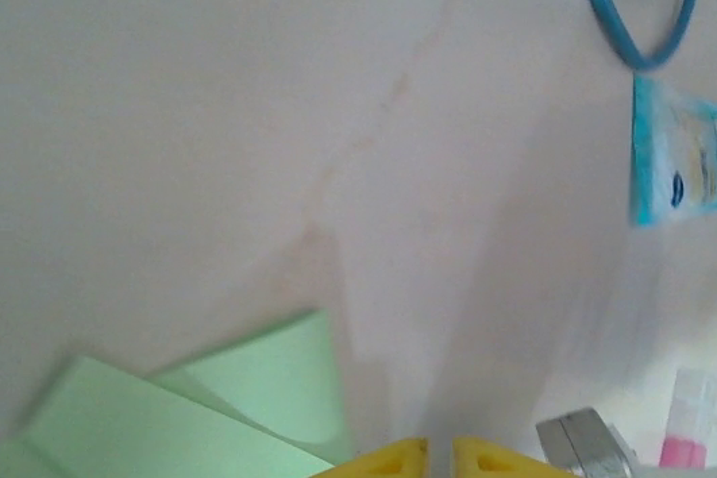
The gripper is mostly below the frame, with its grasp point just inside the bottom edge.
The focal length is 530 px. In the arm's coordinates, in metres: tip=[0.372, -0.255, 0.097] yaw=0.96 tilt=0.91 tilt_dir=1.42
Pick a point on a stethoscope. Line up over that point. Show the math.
Stethoscope: pixel (609, 18)
Spot straight below the gripper: (222, 380)
Offset right in the image ≈ 0.213 m
Offset up in the image ≈ 0.147 m
Image right, in the arm's axes = (cos(yaw), sin(yaw)) = (cos(0.96), sin(0.96)) = (0.574, 0.819)
Image up, in the arm's axes = (-sin(yaw), cos(yaw)) = (-0.819, 0.574)
Move = offset right * image right + offset up * image up = 0.213 * (0.574, 0.819) + 0.147 * (-0.819, 0.574) = (0.002, 0.259) m
New position = tip + move = (0.372, -0.255) + (0.002, 0.259) = (0.374, 0.004) m
Length of the move = sqrt(0.002^2 + 0.259^2) = 0.259 m
Lined up before moving (within 0.02 m)? 0.259 >= 0.02, so no
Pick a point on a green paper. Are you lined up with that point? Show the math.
Green paper: pixel (158, 457)
Spot straight below the gripper: (222, 380)
Offset right in the image ≈ -0.017 m
Offset up in the image ≈ -0.017 m
Image right, in the arm's axes = (cos(yaw), sin(yaw)) = (cos(0.96), sin(0.96)) = (0.574, 0.819)
Image up, in the arm's axes = (-sin(yaw), cos(yaw)) = (-0.819, 0.574)
Move = offset right * image right + offset up * image up = -0.017 * (0.574, 0.819) + (-0.017) * (-0.819, 0.574) = (0.004, -0.024) m
New position = tip + move = (0.372, -0.255) + (0.004, -0.024) = (0.376, -0.279) m
Length of the move = sqrt(0.004^2 + (-0.024)^2) = 0.024 m
Lined up (within 0.02 m)? 0.024 >= 0.02, so no
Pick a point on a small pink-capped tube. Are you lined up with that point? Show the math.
Small pink-capped tube: pixel (690, 419)
Spot straight below the gripper: (222, 380)
Offset right in the image ≈ 0.368 m
Offset up in the image ≈ -0.119 m
Image right, in the arm's axes = (cos(yaw), sin(yaw)) = (cos(0.96), sin(0.96)) = (0.574, 0.819)
Image up, in the arm's axes = (-sin(yaw), cos(yaw)) = (-0.819, 0.574)
Move = offset right * image right + offset up * image up = 0.368 * (0.574, 0.819) + (-0.119) * (-0.819, 0.574) = (0.309, 0.233) m
New position = tip + move = (0.372, -0.255) + (0.309, 0.233) = (0.681, -0.022) m
Length of the move = sqrt(0.309^2 + 0.233^2) = 0.387 m
Lined up (within 0.02 m)? 0.387 >= 0.02, so no
